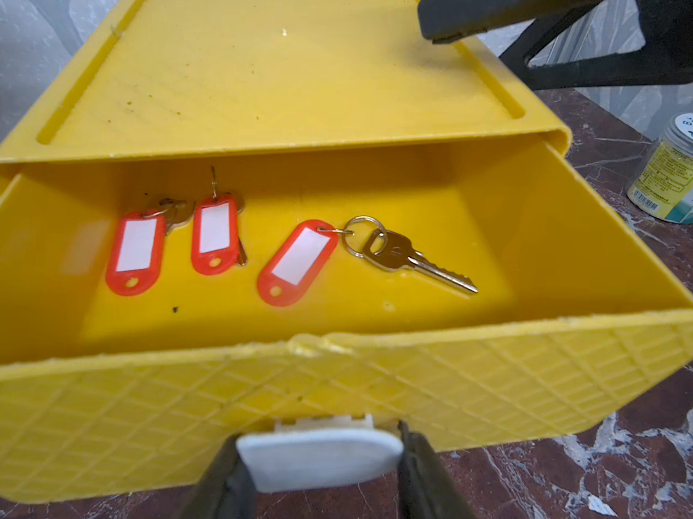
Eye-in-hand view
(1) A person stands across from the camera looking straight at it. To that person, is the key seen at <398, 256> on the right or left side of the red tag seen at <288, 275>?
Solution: left
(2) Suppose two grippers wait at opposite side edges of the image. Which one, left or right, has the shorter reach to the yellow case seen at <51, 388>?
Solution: left
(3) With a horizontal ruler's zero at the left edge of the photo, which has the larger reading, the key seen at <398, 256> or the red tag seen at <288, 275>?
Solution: the key
